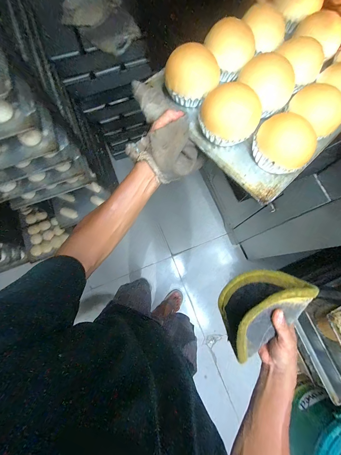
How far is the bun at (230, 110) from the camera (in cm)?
32.3
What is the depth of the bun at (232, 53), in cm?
36.7
